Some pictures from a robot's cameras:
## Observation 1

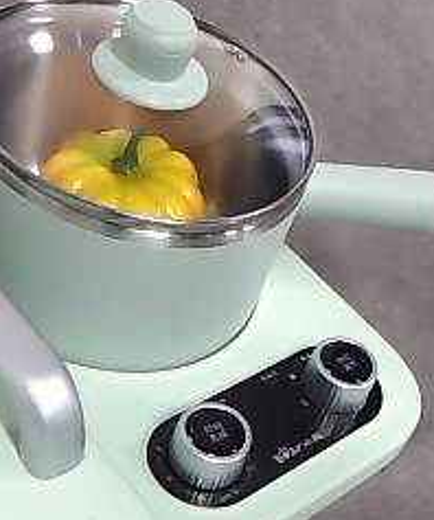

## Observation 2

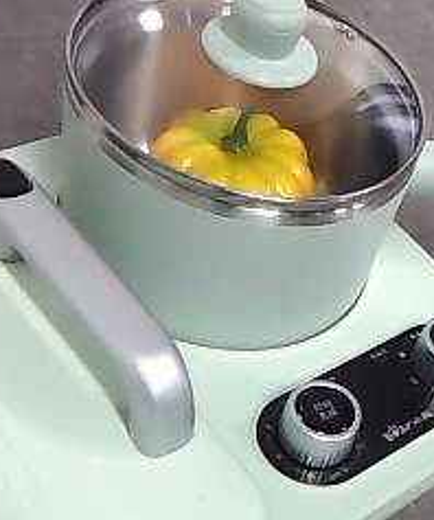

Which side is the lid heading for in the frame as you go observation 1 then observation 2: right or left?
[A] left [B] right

B

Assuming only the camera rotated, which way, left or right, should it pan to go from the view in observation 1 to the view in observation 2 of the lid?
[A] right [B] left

B

